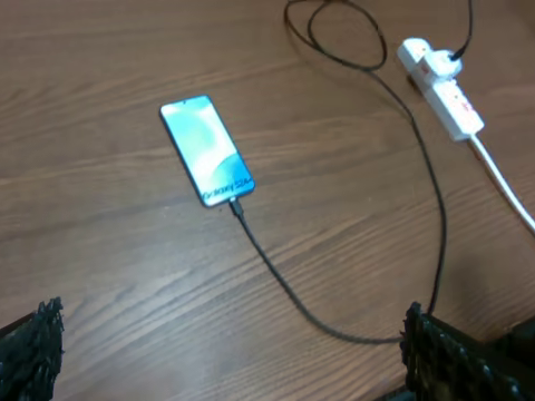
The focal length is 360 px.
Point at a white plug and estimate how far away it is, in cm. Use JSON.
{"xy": [429, 65], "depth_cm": 59.9}
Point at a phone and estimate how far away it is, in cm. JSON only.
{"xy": [221, 178], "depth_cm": 46.9}
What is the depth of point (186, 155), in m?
0.471
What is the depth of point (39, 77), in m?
0.475
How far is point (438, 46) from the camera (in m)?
0.711
